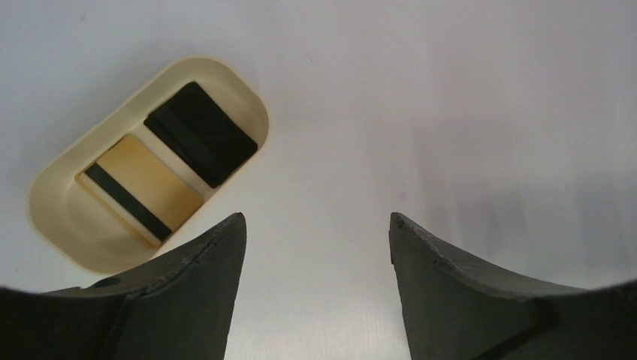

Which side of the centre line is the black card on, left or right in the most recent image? Left
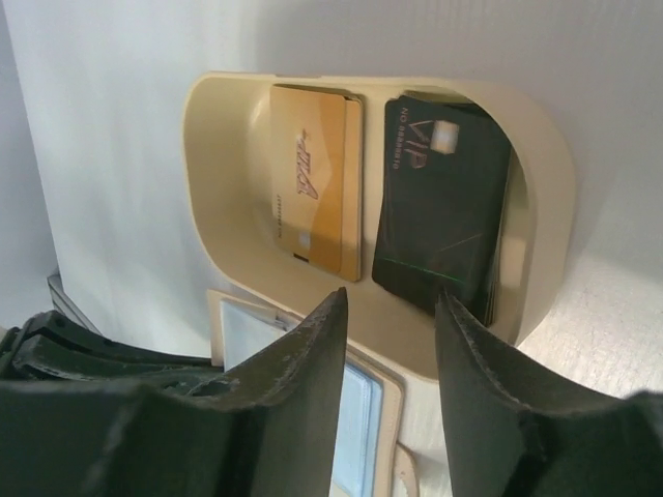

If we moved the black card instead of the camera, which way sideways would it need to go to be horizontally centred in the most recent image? Left
